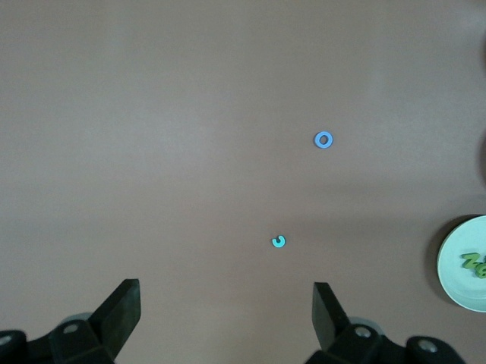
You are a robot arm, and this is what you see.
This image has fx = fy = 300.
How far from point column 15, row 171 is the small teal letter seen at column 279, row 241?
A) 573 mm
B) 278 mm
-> A
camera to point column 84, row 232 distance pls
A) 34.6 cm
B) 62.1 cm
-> B
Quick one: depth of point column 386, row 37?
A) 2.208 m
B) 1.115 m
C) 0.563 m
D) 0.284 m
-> C
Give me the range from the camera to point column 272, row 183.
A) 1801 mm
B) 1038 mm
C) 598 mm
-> C
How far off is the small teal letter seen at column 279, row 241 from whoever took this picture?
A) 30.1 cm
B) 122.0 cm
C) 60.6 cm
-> C
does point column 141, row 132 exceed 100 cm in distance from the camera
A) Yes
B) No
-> B
